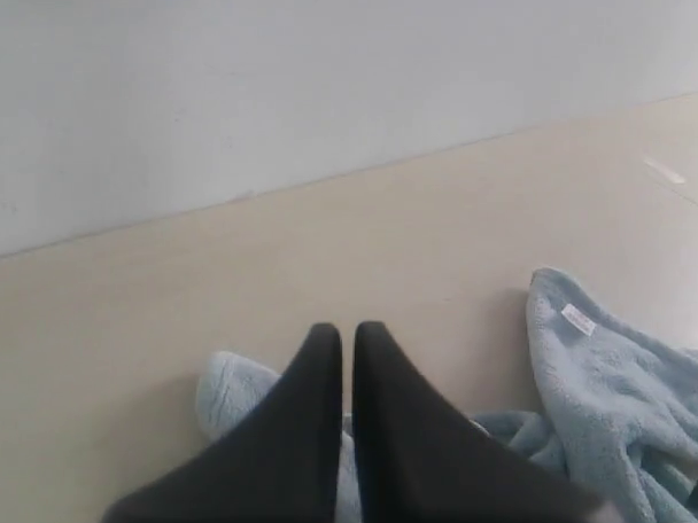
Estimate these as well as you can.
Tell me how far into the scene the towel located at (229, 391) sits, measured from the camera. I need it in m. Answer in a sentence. Looking through the camera, the towel located at (229, 391) is about 0.435 m away.
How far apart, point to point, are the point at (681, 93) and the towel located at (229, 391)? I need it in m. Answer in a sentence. The estimated distance from the towel located at (229, 391) to the point at (681, 93) is 1.107 m.
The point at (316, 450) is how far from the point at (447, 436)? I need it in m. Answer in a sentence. A straight line from the point at (447, 436) to the point at (316, 450) would be 0.017 m long.
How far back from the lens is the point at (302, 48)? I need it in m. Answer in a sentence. From the look of it, the point at (302, 48) is 0.553 m from the camera.
